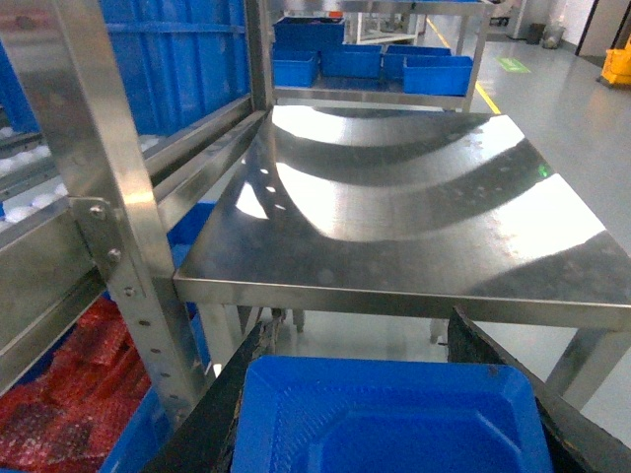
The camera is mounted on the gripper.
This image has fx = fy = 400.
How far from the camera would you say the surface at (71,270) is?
The surface at (71,270) sits about 35.5 centimeters away.
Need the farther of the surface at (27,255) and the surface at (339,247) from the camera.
The surface at (339,247), by depth.
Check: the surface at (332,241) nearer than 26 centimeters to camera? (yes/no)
no
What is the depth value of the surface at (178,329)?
Its depth is about 47.1 centimeters.
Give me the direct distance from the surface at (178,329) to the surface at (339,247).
Looks like 21.4 centimeters.
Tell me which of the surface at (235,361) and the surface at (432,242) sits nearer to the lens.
The surface at (235,361), by the look of it.
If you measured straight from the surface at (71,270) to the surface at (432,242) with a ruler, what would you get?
Roughly 39.2 centimeters.
